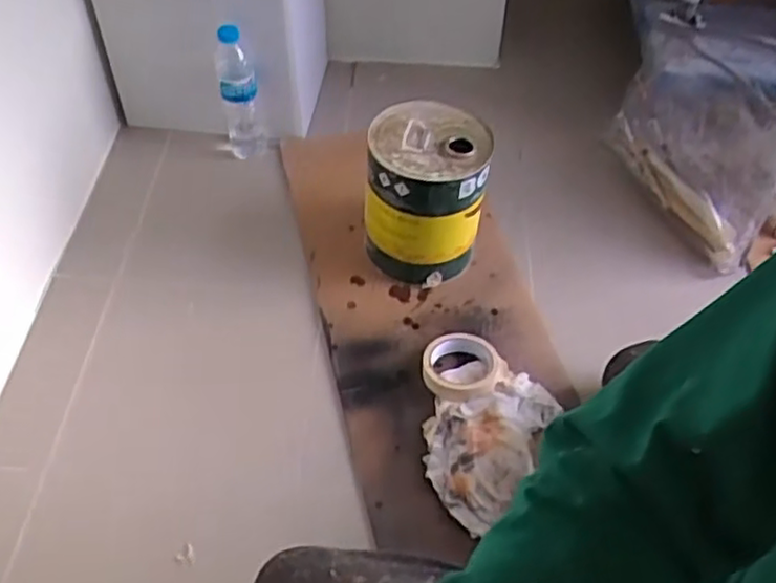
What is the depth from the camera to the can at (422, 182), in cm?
105.8
